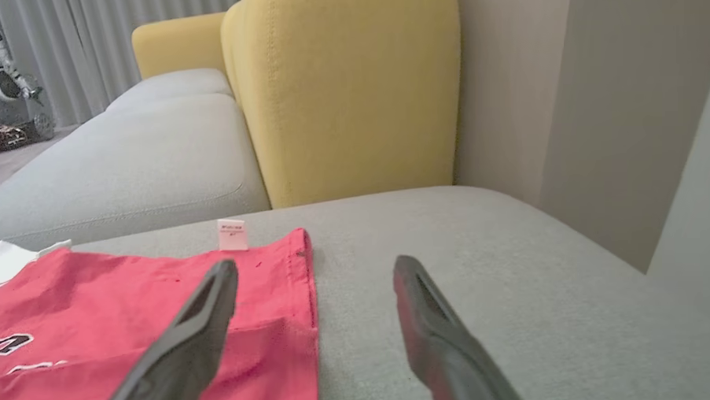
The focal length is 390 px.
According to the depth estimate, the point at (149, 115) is 1.109 m from the camera.
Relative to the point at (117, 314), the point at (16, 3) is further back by 2.562 m.
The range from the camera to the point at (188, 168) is 0.691 m.
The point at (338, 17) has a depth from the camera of 0.527 m.
